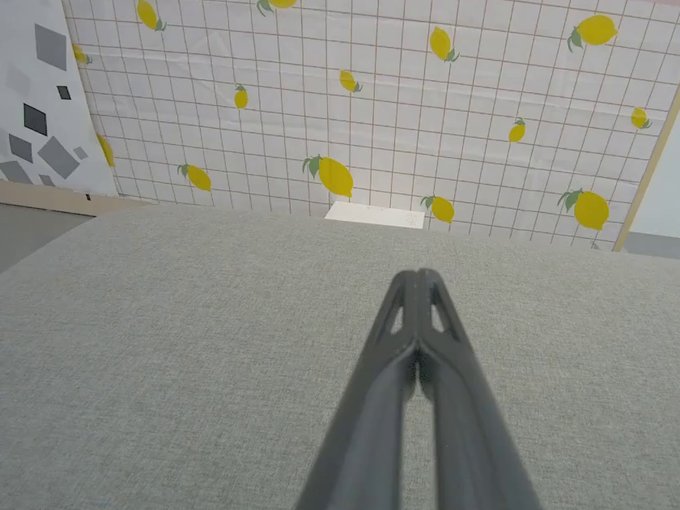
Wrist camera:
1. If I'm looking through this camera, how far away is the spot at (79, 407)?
The distance from the camera to the spot at (79, 407) is 23.8 centimetres.
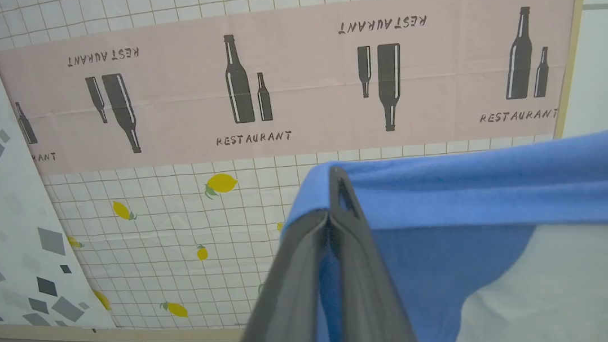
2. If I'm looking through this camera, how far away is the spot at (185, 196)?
The distance from the camera to the spot at (185, 196) is 71.9 centimetres.
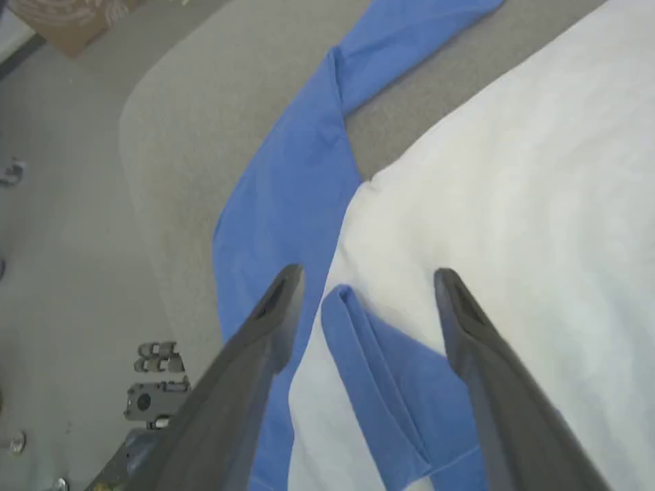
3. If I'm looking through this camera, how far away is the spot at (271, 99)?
The distance from the camera to the spot at (271, 99) is 27.8 centimetres.
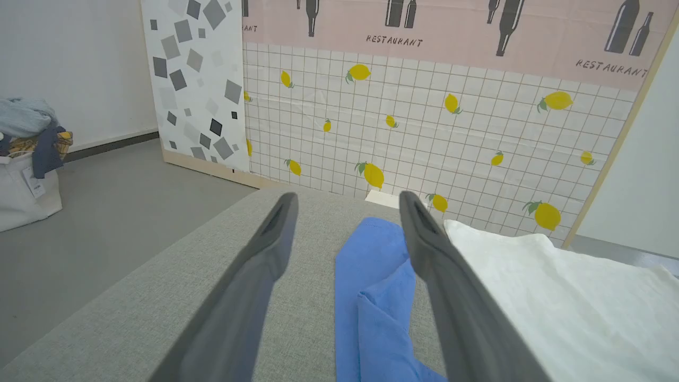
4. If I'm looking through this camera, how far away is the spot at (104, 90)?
The distance from the camera to the spot at (104, 90) is 143.1 centimetres.
